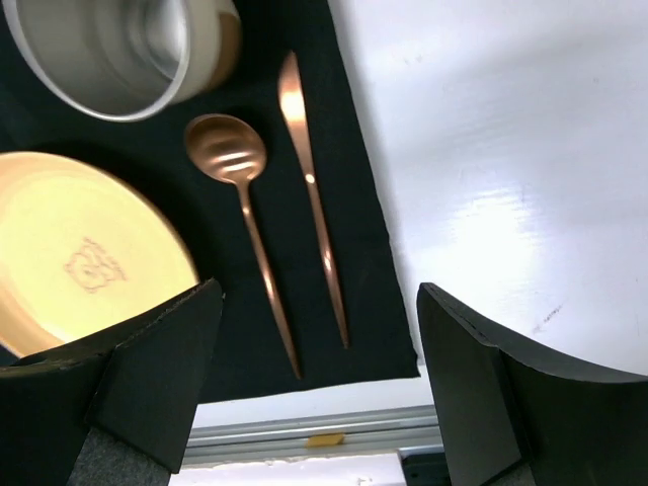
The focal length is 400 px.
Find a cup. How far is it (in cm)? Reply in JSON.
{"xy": [123, 60], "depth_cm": 21.5}
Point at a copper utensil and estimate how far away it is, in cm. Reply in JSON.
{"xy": [226, 147], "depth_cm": 24.6}
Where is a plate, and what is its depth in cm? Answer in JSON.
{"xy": [93, 257], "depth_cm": 30.5}
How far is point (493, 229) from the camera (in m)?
0.267
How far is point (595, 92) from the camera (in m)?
0.225
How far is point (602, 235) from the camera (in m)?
0.260
